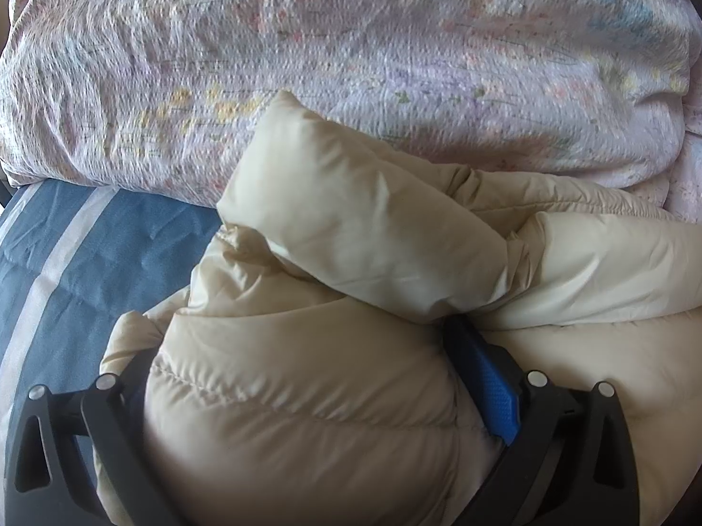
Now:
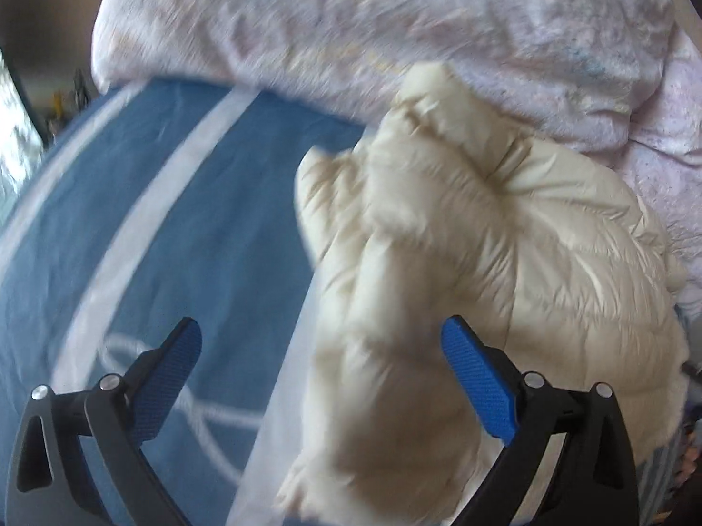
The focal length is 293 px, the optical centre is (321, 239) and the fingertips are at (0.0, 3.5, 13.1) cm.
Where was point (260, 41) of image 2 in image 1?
[83, 123]
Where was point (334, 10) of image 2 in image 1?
[143, 42]
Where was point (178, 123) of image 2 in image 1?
[43, 241]
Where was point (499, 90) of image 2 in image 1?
[469, 92]
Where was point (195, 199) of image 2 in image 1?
[39, 354]
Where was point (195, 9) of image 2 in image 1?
[31, 99]
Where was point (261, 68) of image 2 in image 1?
[88, 160]
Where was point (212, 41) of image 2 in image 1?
[50, 133]
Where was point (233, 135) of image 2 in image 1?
[77, 261]
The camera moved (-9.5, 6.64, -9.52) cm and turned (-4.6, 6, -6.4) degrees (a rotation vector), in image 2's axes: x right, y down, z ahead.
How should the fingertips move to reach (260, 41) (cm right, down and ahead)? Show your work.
In image 1: (83, 123)
Lens distortion: too large to triangulate
Depth ≈ 19.6 cm
Right of the camera ≈ -5.0 cm
Down from the camera ≈ -16.2 cm
Offset = (right, down, depth) − fingertips = (-5.0, -16.2, 19.6) − (0.0, 3.5, 13.1) = (-5.0, -19.7, 6.5) cm
Between the fingers? no
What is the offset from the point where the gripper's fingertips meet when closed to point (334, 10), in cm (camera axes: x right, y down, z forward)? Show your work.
In image 1: (143, 42)
Lens distortion: too large to triangulate
Depth ≈ 17.7 cm
Right of the camera ≈ 1.0 cm
Down from the camera ≈ -17.9 cm
Offset = (right, down, depth) − fingertips = (1.0, -17.9, 17.7) − (0.0, 3.5, 13.1) = (1.0, -21.4, 4.6) cm
Between the fingers? no
